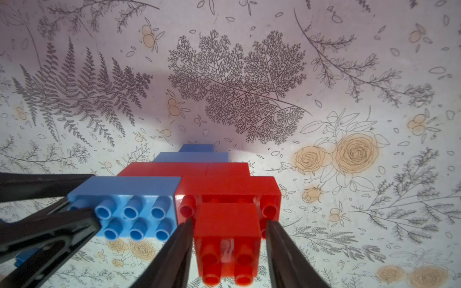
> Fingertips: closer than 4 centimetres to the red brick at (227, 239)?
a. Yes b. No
a.
